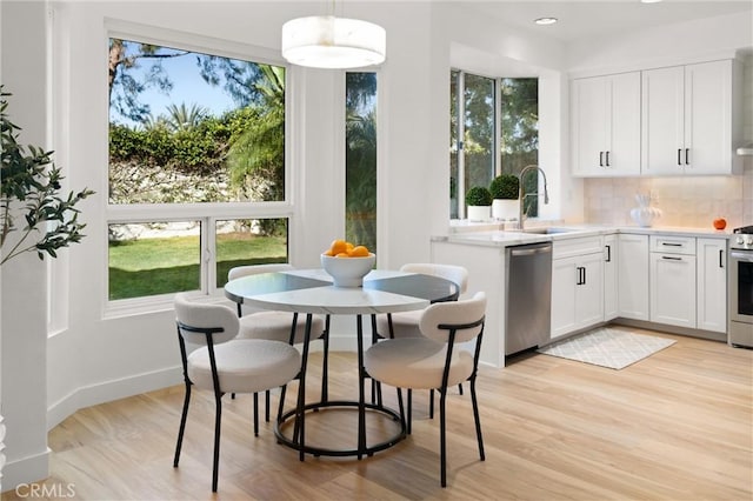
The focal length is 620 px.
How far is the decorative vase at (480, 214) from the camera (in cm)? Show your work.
Opposite edges: (466, 213), (491, 213)
Actual size ≈ 21.4 cm
Size in pixels = 491 - 466 = 25 px
Distance = focal length * actual size / size in pixels = 620 * 21.4 / 25 = 530.7 cm
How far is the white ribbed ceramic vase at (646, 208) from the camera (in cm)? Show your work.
Opposite edges: (645, 194), (645, 227)
Actual size ≈ 31.9 cm
Size in pixels = 227 - 194 = 33 px
Distance = focal length * actual size / size in pixels = 620 * 31.9 / 33 = 599.3 cm
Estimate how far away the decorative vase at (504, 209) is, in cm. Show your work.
Opposite edges: (491, 209), (520, 209)
Actual size ≈ 24.5 cm
Size in pixels = 520 - 491 = 29 px
Distance = focal length * actual size / size in pixels = 620 * 24.5 / 29 = 523.8 cm
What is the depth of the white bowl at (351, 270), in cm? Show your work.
Opposite edges: (321, 264), (375, 262)
Actual size ≈ 26.9 cm
Size in pixels = sqrt((375 - 321)^2 + (264 - 262)^2) = 54 px
Distance = focal length * actual size / size in pixels = 620 * 26.9 / 54 = 308.9 cm
